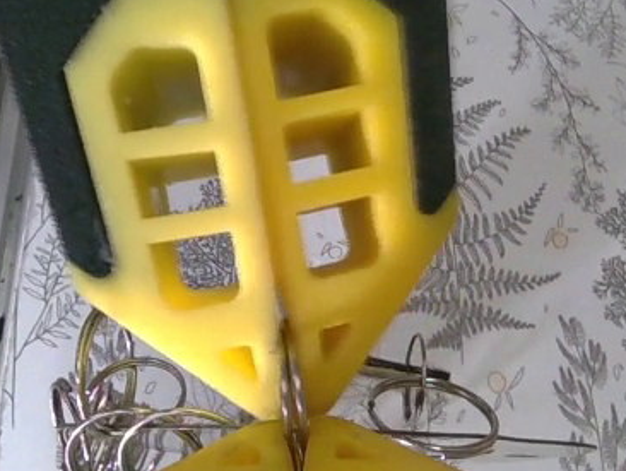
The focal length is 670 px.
Please tell me the depth of the surface at (578, 317) as seen from the camera. Roughly is fine.
30 centimeters
Please tell me the depth of the surface at (397, 370) as seen from the camera. Roughly is fine.
28 centimeters
Please tell me the depth of the surface at (548, 456) as seen from the camera. Roughly is fine.
28 centimeters
Please tell me the depth of the surface at (224, 170) as seen from the camera. Roughly is fine.
8 centimeters
Please tell me the depth of the surface at (177, 29) as seen from the camera. Roughly is fine.
7 centimeters
